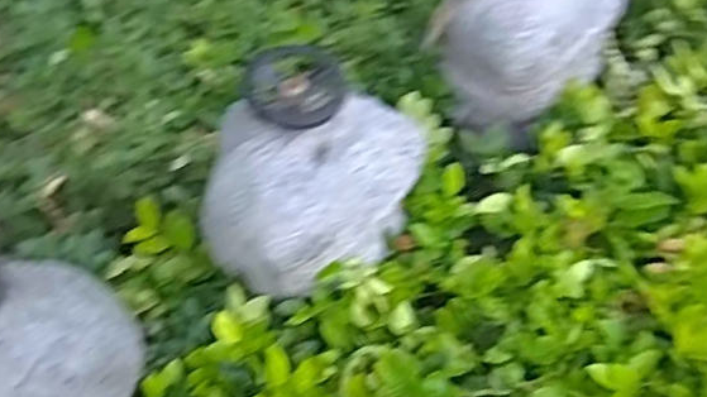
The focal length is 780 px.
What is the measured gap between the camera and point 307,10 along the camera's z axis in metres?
1.506

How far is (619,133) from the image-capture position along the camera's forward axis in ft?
4.031

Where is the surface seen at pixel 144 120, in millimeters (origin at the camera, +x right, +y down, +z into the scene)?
(-342, -128, 1277)

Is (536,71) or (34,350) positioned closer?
(34,350)

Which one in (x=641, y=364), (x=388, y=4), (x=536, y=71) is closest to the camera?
(x=641, y=364)

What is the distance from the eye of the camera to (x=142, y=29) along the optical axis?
1446mm

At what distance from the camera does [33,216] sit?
117.2 centimetres

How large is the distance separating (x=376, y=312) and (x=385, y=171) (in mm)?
187

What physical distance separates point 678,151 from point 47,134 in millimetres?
1005

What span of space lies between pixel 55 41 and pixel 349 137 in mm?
657

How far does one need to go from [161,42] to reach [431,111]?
539mm

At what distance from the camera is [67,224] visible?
1.184 m

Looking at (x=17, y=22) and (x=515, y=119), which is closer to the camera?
(x=515, y=119)

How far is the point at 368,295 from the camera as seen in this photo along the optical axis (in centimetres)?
100.3

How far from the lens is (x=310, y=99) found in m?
1.003

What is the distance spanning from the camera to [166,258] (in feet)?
3.660

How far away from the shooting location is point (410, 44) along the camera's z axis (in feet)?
4.501

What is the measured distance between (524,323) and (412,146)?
0.281m

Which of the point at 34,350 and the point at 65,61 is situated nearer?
the point at 34,350

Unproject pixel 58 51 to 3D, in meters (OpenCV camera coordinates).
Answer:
(-0.516, -0.258, 1.363)

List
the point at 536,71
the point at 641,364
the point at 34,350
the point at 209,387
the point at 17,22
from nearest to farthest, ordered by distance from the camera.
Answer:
1. the point at 34,350
2. the point at 641,364
3. the point at 209,387
4. the point at 536,71
5. the point at 17,22

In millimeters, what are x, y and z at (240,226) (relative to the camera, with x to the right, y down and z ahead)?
(-144, 36, 995)

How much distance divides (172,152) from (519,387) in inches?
26.34
